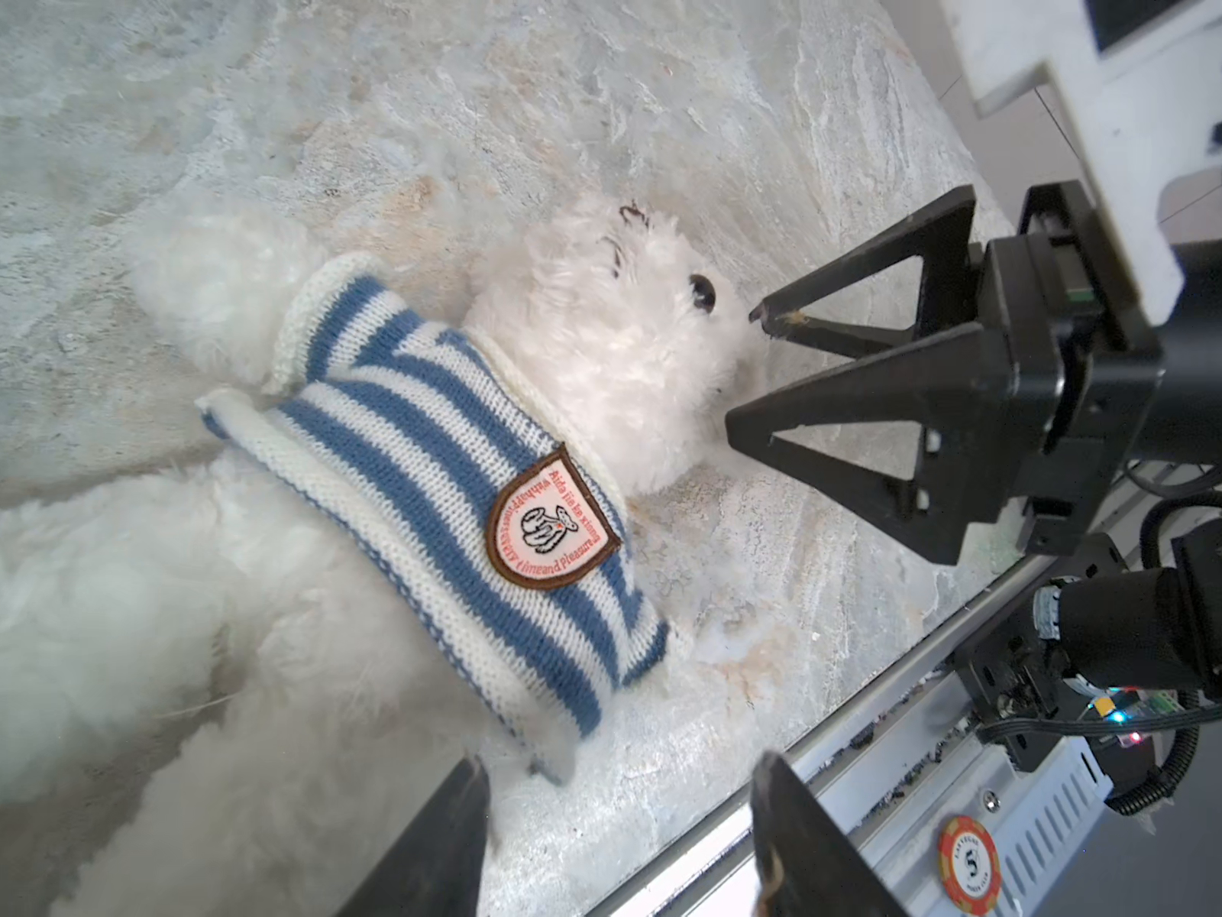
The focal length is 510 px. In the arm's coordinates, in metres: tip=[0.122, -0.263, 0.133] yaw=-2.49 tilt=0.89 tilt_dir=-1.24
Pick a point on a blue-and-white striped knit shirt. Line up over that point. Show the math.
Blue-and-white striped knit shirt: pixel (402, 441)
Where the gripper would land: (551, 761)
Gap right in the picture ≈ -0.046 m
Gap up in the picture ≈ 0.077 m
Picture right, in the arm's axes = (cos(yaw), sin(yaw)) = (cos(-2.49), sin(-2.49)) = (-0.795, -0.606)
Picture up, in the arm's axes = (-sin(yaw), cos(yaw)) = (0.606, -0.795)
Move = gap right × picture right + gap up × picture up = -0.046 × (-0.795, -0.606) + 0.077 × (0.606, -0.795) = (0.083, -0.033) m
Target = tip + move = (0.122, -0.263) + (0.083, -0.033) = (0.205, -0.296) m
Length of the move = √(0.083² + (-0.033)²) = 0.089 m
Already lined up (within 0.02 m)? 0.089 ≥ 0.02, so no
